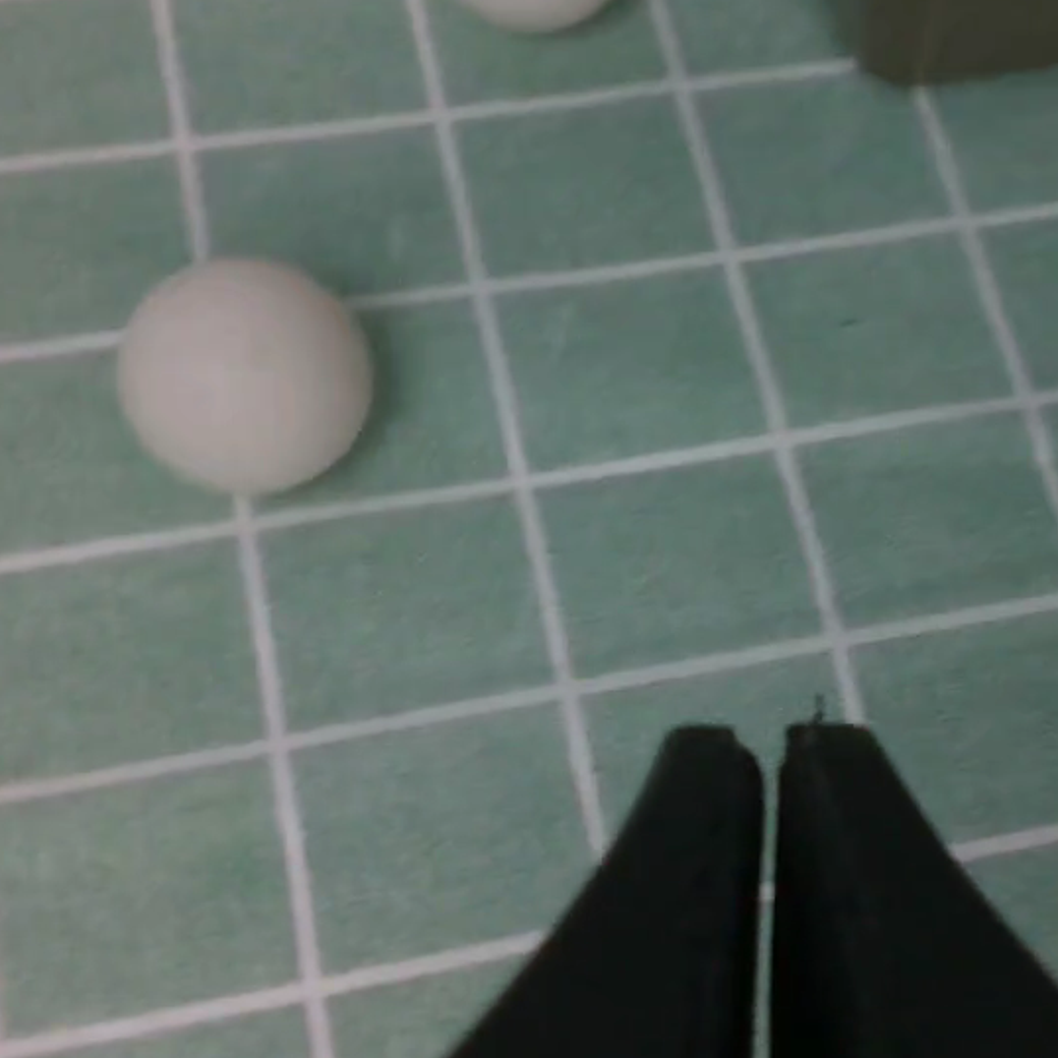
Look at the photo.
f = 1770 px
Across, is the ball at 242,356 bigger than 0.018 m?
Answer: Yes.
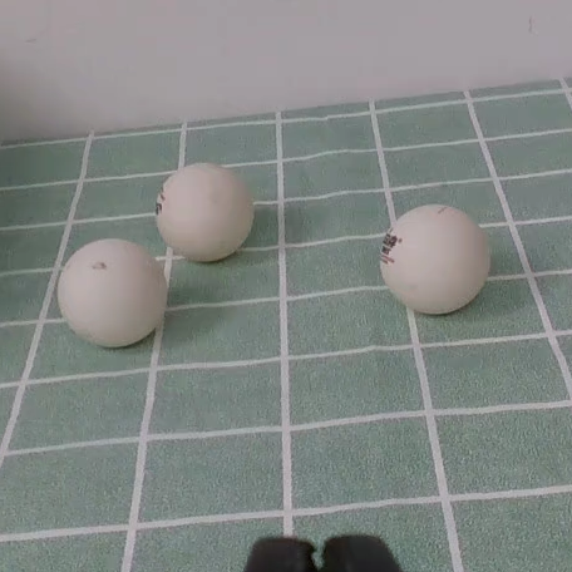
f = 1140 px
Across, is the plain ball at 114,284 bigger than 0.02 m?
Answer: Yes.
